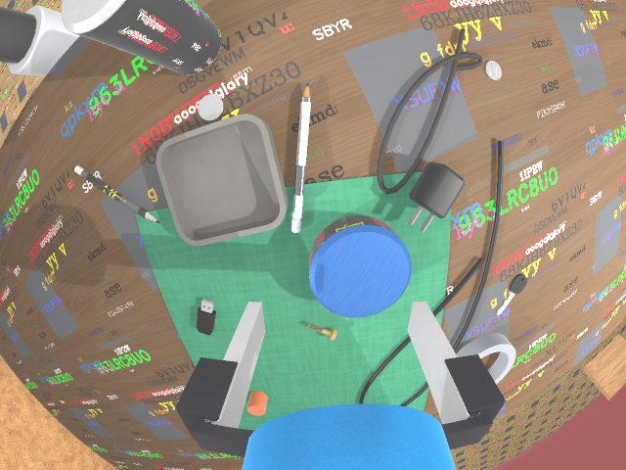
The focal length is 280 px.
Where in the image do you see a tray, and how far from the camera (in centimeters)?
(223, 180), 21.9 centimeters

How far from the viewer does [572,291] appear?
0.276 metres

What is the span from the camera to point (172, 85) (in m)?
0.194

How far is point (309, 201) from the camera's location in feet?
0.751

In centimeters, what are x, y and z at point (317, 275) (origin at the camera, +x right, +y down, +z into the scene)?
(0.3, 3.2, 21.3)

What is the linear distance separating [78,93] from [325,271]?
0.309m

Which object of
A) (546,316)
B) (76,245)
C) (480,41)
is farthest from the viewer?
(546,316)

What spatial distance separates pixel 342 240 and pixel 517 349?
0.342 meters

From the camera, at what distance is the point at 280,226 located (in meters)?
0.236

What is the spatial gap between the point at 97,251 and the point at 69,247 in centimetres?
5.2

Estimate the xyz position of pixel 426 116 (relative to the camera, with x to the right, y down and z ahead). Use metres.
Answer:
(0.097, -0.101, 0.206)

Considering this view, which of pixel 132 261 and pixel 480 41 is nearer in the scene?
pixel 480 41

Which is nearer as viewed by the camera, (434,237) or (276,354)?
(434,237)

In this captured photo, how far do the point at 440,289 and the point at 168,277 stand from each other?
0.917 feet

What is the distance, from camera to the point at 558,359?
0.330 metres

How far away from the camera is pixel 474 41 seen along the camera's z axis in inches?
7.06

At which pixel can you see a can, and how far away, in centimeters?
(359, 266), 21.1 centimeters

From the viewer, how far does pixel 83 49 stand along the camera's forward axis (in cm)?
16.9

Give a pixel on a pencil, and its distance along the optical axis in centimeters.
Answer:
(301, 160), 21.0 centimeters

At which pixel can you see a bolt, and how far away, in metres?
[324,331], 0.265 metres

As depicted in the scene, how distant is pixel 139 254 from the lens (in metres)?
0.246

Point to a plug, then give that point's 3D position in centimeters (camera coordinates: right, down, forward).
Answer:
(435, 192), at (9.3, -3.2, 19.3)
